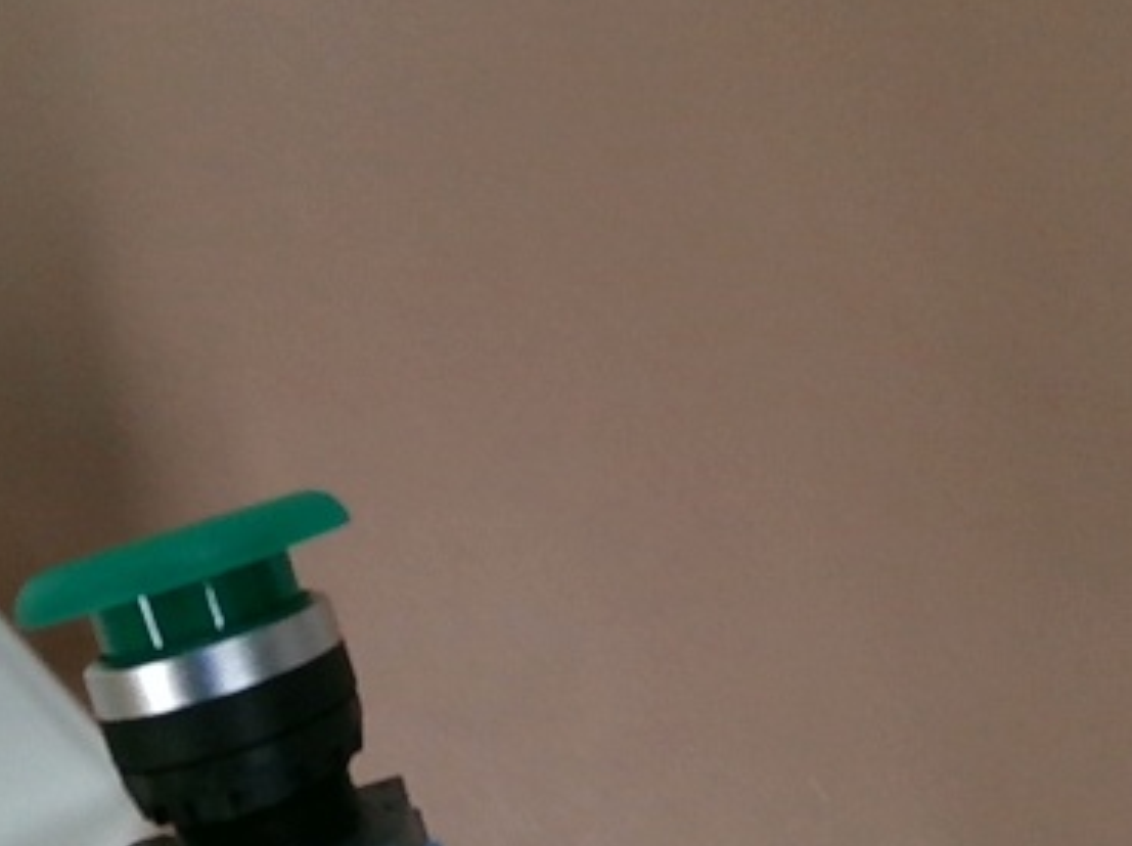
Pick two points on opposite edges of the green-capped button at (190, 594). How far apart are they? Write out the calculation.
True span ≈ 1.2 cm
Edge pixels: (170, 531), (205, 642)
Apparent span = sqrt((205 - 170)^2 + (642 - 531)^2) = 116 px
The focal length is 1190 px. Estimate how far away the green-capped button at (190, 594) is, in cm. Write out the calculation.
Distance = focal length * true span / apparent span = 1190 * 1.2 / 116 = 12.3 cm
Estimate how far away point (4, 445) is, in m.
0.33
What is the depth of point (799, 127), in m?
0.37
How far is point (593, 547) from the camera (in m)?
0.35
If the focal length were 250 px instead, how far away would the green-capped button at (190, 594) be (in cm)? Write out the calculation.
Distance = focal length * true span / apparent span = 250 * 1.2 / 116 = 2.6 cm
